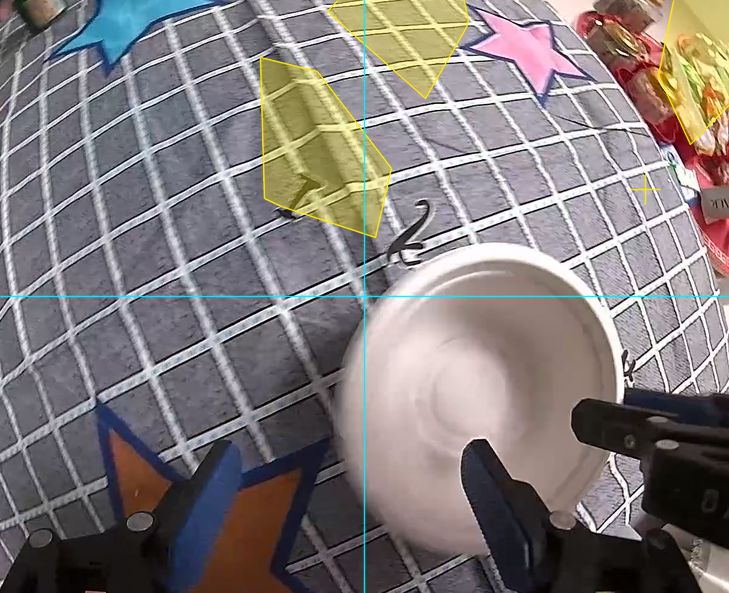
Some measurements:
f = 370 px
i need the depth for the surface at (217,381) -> 21.7 centimeters.
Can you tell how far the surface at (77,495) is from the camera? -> 18.4 centimeters.
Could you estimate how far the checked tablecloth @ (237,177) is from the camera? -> 24.3 centimeters.
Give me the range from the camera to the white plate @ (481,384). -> 21.9 centimeters.
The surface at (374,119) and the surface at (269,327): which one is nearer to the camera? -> The surface at (269,327).
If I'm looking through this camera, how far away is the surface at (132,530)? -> 5.8 centimeters.
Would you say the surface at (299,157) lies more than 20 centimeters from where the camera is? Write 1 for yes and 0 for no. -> 1
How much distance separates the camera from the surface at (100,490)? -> 18.8 centimeters.
